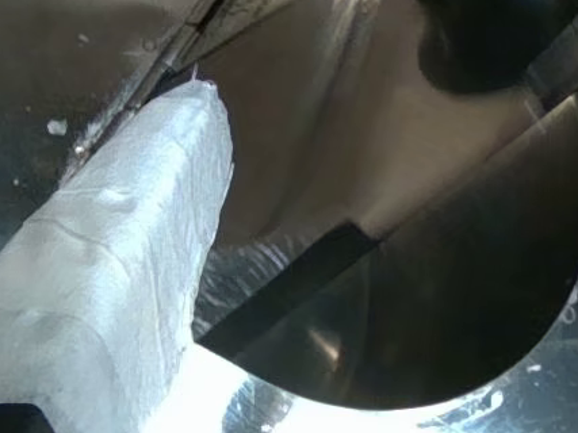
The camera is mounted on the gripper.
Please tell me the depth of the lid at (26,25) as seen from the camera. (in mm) Roughly 196mm.
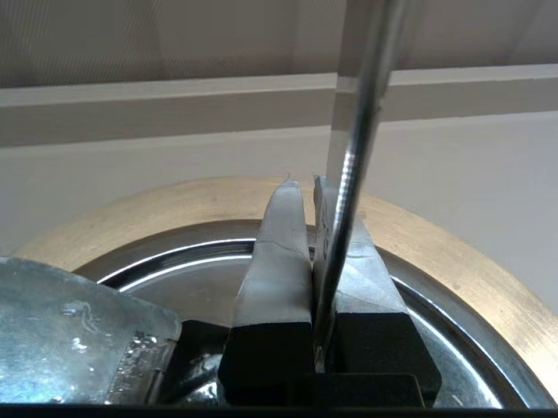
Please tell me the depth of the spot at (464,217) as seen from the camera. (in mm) Roughly 212mm.
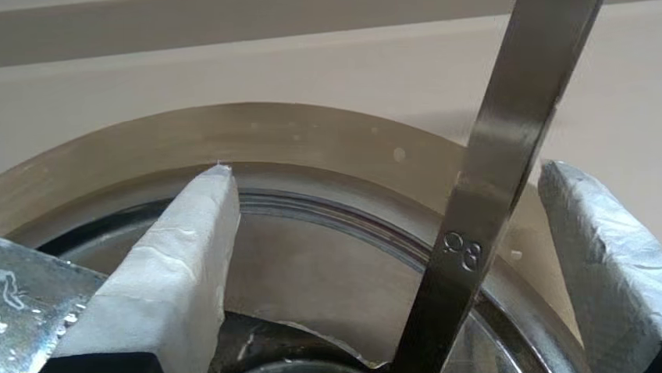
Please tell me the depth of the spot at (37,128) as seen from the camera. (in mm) Roughly 227mm.
